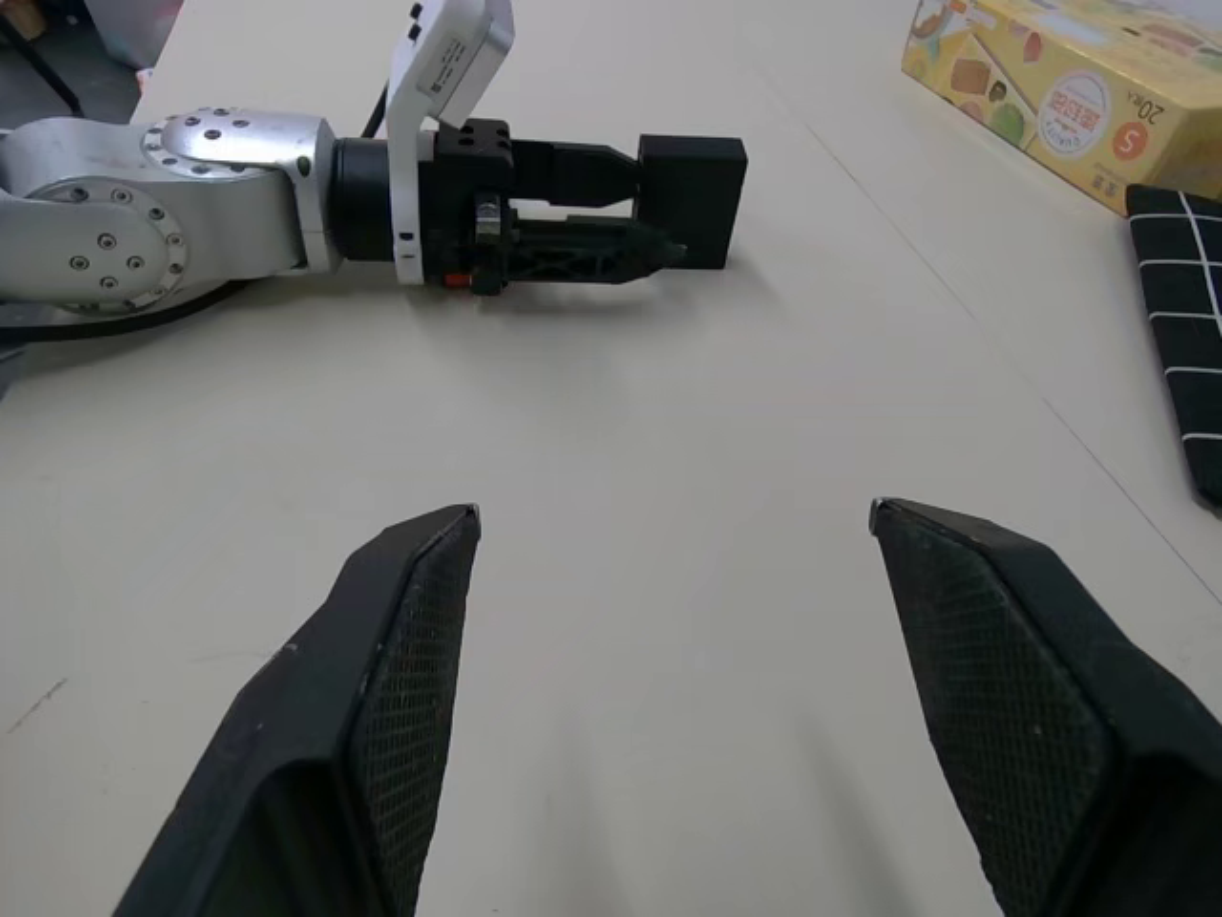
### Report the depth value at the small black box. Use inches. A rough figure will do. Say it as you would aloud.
Twelve inches

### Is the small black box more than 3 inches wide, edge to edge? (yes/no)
No

